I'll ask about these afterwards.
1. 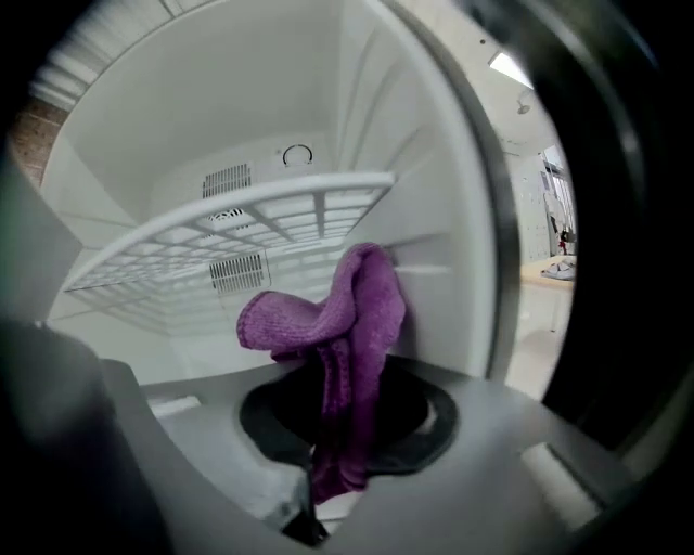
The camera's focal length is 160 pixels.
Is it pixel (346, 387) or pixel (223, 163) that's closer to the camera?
pixel (346, 387)
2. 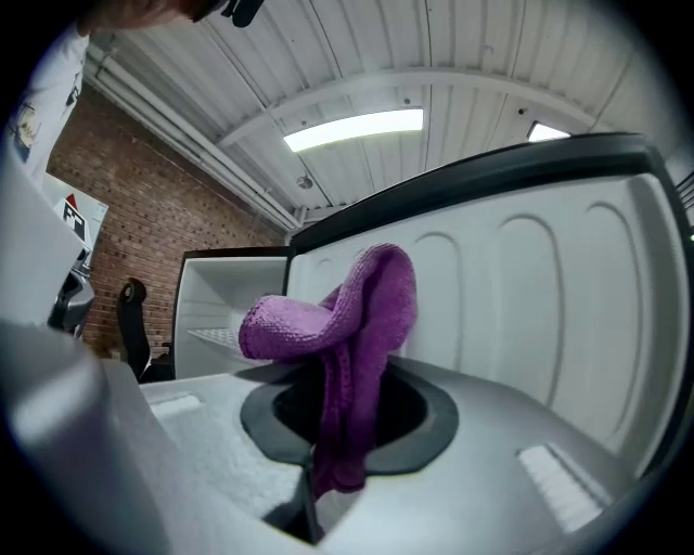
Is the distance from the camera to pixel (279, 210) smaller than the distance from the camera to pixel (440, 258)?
No
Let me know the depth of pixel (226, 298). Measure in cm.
46.5
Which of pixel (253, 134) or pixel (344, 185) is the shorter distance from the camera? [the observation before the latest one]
pixel (344, 185)
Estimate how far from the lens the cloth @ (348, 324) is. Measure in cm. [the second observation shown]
8.1
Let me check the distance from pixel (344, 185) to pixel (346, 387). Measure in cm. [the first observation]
9.7
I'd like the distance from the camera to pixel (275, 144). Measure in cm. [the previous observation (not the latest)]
20.6
